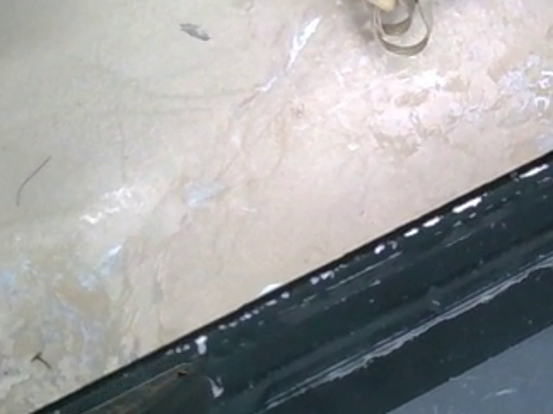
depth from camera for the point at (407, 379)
44.9 cm
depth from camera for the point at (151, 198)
38.6 cm
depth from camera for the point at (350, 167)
39.8 cm
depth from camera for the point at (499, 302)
43.9 cm
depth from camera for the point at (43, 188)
37.5 cm
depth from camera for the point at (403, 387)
45.0 cm
